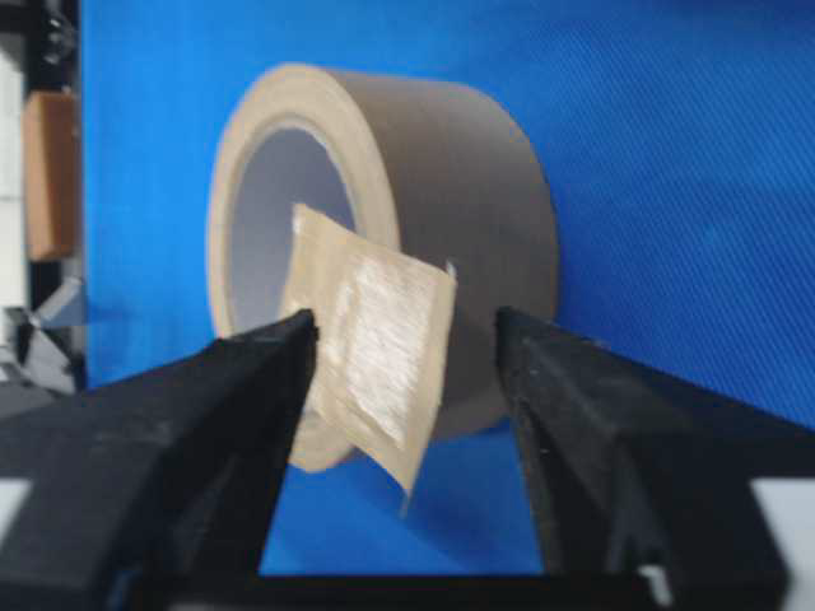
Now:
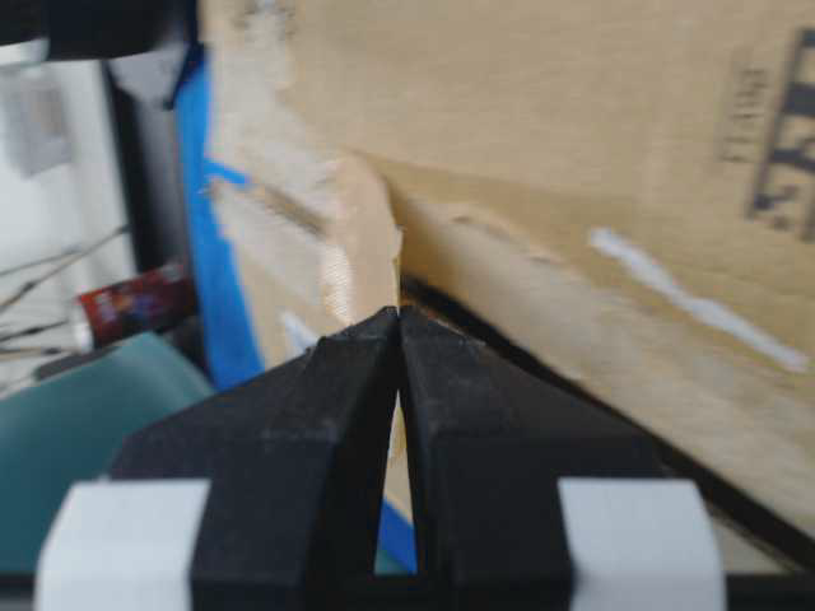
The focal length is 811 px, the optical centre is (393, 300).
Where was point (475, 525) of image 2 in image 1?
on the gripper
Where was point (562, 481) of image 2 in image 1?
on the gripper
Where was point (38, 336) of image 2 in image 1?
out of view
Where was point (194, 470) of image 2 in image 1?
on the gripper
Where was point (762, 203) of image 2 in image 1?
out of view
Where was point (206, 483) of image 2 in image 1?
on the gripper
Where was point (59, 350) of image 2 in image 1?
out of view
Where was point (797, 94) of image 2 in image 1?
out of view
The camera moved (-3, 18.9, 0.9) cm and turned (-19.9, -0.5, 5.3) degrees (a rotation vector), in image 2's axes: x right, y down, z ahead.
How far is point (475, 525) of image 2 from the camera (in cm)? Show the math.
Match in image 1: it moves with the camera, so can't triangulate
Depth by eye ≈ 6.6 cm
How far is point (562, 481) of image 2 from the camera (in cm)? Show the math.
Match in image 1: it moves with the camera, so can't triangulate
Depth by eye ≈ 7.1 cm
